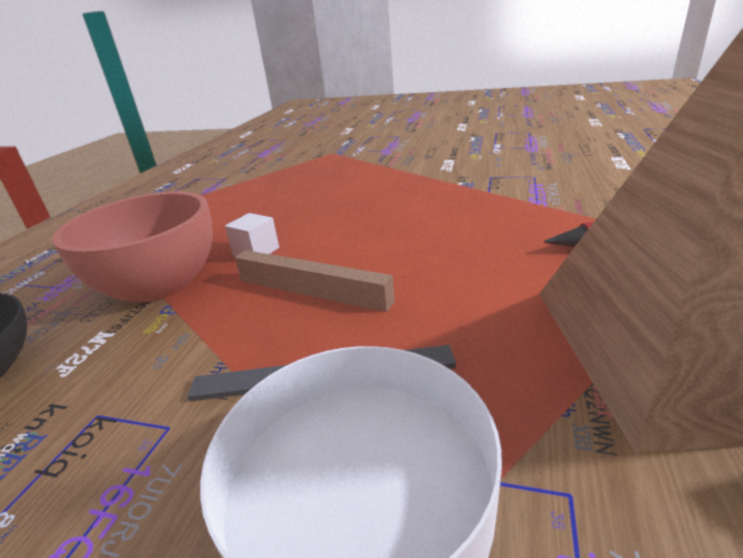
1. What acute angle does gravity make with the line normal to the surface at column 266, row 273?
90 deg
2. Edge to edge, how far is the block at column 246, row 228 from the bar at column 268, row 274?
1.7 cm
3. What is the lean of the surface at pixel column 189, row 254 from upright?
14 deg
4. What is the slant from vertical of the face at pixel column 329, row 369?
1 deg
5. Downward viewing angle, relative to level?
31 deg
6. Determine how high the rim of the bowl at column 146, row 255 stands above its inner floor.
4.8 cm
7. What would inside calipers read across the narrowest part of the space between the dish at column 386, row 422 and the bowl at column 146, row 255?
13.4 cm
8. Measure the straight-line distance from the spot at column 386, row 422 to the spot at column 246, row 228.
19.9 cm
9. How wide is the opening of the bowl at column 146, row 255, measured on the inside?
8.7 cm
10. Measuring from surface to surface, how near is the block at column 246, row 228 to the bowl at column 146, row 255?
1.2 cm
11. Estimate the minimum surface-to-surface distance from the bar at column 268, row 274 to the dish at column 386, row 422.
6.7 cm
